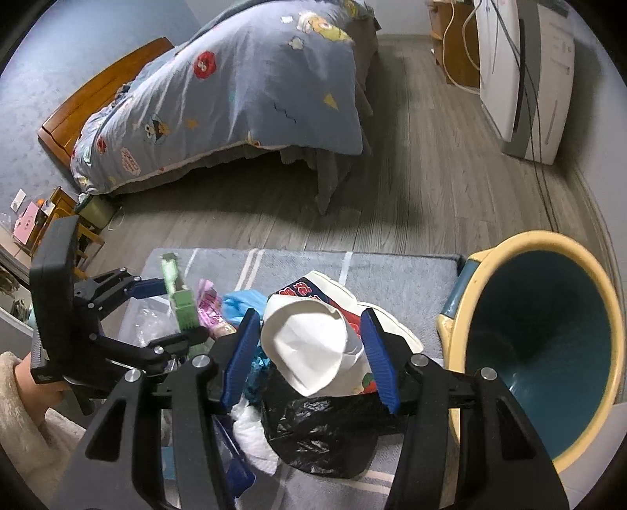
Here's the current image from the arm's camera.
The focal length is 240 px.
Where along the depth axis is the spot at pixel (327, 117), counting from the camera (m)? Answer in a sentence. The estimated depth of the spot at pixel (327, 117) from the camera is 0.418 m.
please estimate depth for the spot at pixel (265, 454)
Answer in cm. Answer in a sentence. From where the picture was taken, the spot at pixel (265, 454) is about 15.5 cm away.
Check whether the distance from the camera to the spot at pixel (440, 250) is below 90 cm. yes
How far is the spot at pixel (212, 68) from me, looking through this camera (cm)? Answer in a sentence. Relative to the camera, the spot at pixel (212, 68) sits at a depth of 40.0 cm.
